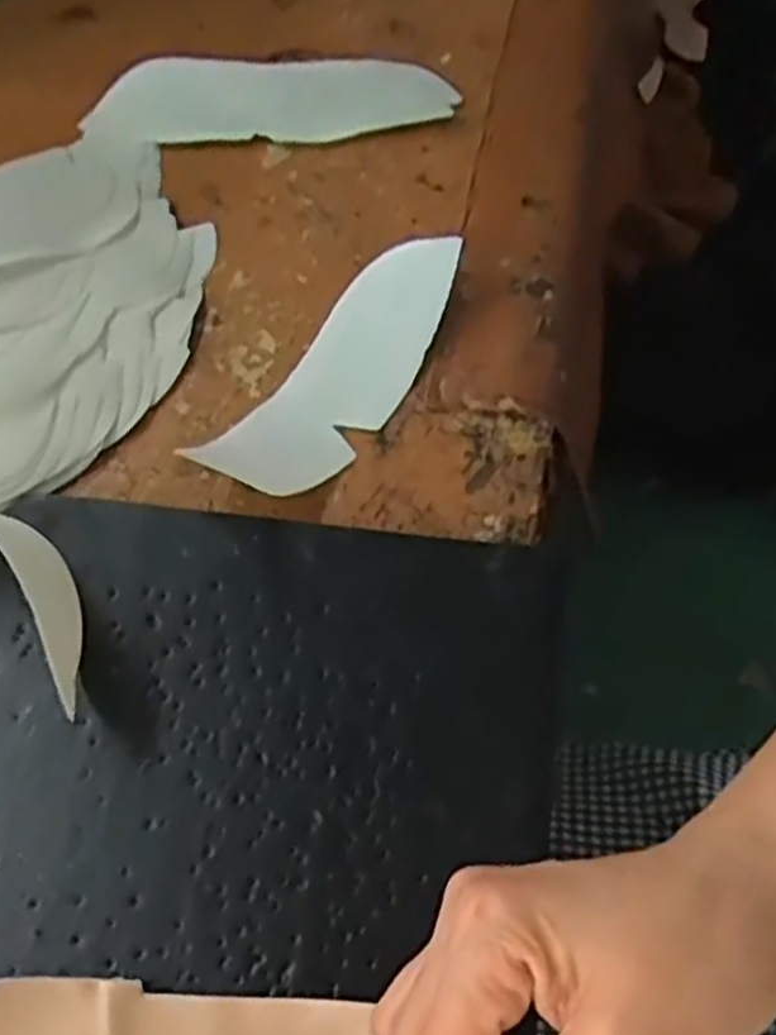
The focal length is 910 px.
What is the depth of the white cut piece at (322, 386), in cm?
43.2
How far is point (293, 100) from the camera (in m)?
0.52
